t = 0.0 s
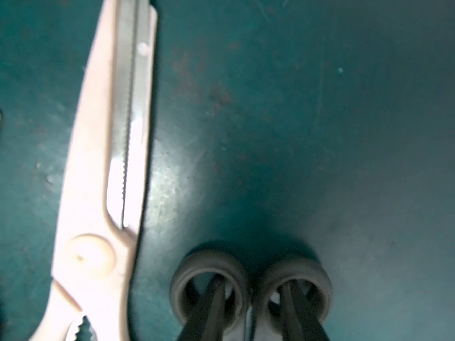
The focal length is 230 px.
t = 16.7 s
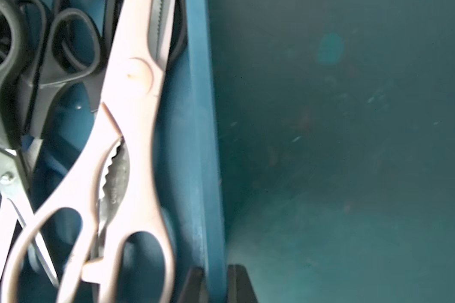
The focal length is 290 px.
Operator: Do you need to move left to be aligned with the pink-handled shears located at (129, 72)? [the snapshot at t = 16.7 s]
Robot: yes
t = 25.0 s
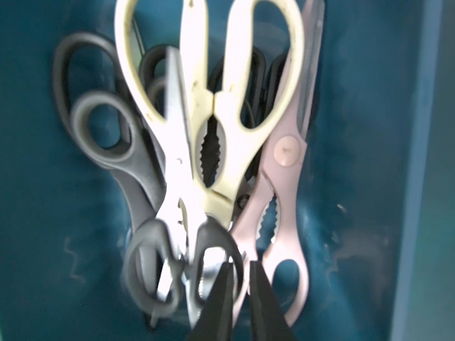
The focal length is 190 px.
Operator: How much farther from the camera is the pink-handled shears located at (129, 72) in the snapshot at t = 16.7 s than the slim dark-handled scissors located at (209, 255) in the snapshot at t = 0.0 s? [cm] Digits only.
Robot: 3.1
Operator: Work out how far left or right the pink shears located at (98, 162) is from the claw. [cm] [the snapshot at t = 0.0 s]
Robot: 5.4 to the left
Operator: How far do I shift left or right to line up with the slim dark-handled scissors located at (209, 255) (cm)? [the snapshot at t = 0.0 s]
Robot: 1.7 to the left
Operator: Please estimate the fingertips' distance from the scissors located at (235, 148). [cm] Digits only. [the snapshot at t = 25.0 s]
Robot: 6.1
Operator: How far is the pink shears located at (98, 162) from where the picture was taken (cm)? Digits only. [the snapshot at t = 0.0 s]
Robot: 7.8
